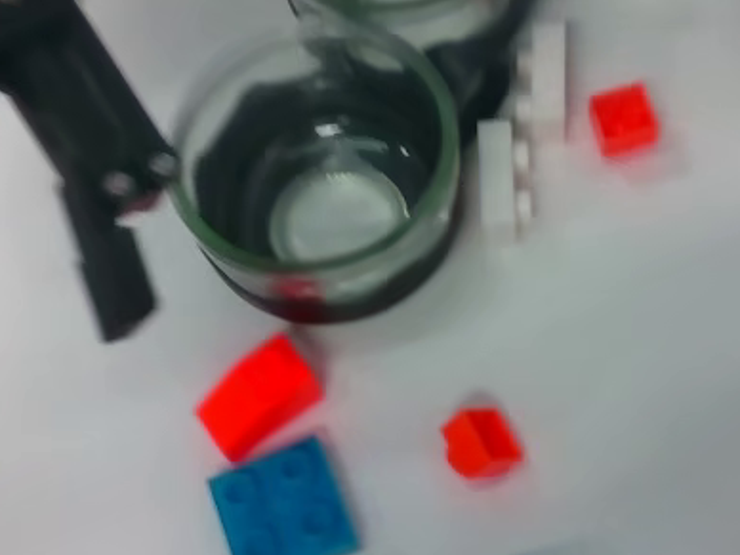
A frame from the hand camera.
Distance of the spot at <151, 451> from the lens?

It's 31.2 centimetres away.

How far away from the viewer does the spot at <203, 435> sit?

Roughly 31.1 centimetres from the viewpoint.

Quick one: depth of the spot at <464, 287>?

I'd say 31.8 centimetres.

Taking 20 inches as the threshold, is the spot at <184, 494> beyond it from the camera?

no

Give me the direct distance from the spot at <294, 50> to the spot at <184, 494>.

It comes to 12.2 centimetres.

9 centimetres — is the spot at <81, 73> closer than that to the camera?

no

